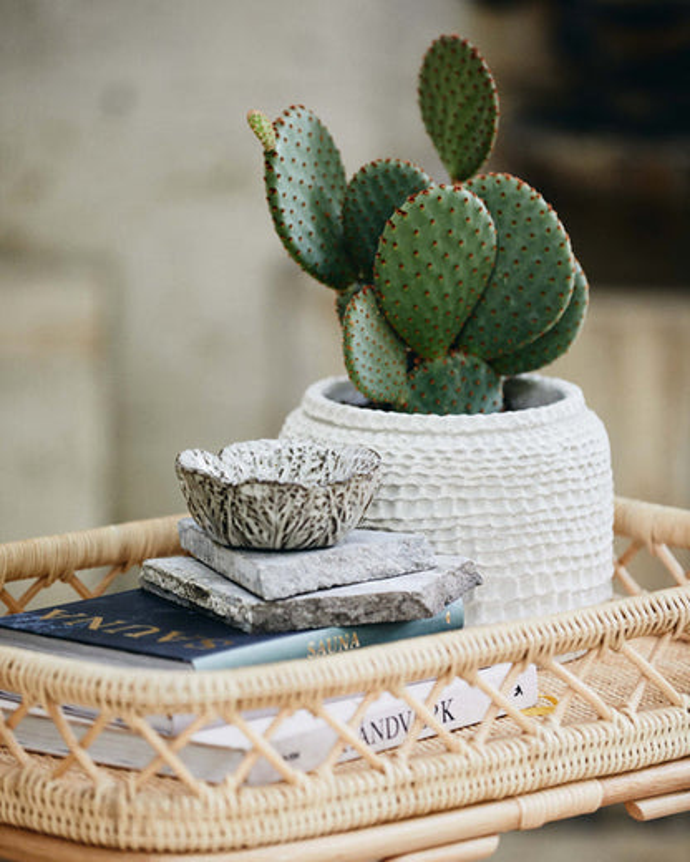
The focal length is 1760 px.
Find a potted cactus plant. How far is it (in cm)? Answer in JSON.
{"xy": [453, 345], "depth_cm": 115.9}
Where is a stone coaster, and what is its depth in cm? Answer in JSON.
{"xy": [315, 604], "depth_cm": 95.6}
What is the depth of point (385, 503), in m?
1.07
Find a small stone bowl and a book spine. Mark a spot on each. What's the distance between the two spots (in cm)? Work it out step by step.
Small stone bowl: at (279, 491), depth ≈ 95.8 cm
Book spine: at (375, 723), depth ≈ 95.3 cm
Difference across the image ≈ 13.6 cm
Depth difference = 95.8 - 95.3 = 0.5 cm
Distance = √(difference across the image² + depth difference²) = √(13.6² + 0.5²) = 13.6 cm
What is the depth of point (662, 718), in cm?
99.8
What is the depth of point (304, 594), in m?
0.96
